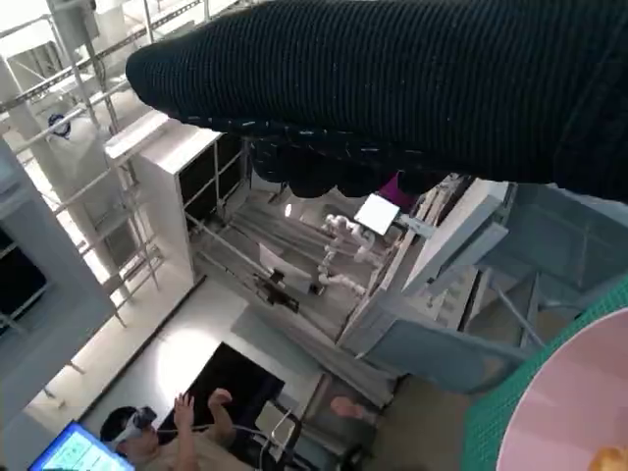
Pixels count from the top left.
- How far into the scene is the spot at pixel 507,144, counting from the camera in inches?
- 2.5 in.
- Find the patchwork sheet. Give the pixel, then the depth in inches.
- I can't find the patchwork sheet in this picture.
